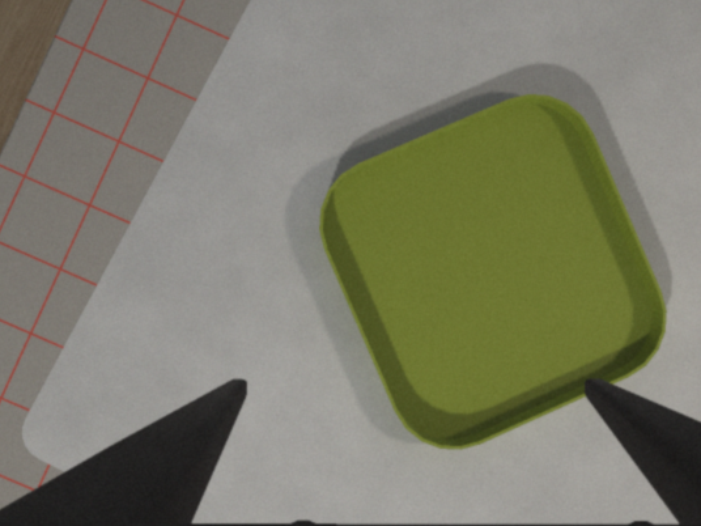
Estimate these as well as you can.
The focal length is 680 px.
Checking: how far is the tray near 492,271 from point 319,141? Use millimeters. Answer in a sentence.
In the real scene, the tray near 492,271 and point 319,141 are separated by 133 millimetres, point to point.
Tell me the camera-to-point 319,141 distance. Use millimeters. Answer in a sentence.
The depth of point 319,141 is 415 millimetres.
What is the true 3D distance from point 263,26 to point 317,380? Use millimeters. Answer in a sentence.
A straight line from point 263,26 to point 317,380 would be 219 millimetres long.
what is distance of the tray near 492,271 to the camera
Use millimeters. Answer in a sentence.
The distance from the camera to the tray near 492,271 is 416 millimetres.
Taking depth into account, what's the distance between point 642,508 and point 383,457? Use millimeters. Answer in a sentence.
A string stretched from point 642,508 to point 383,457 would measure 165 millimetres.
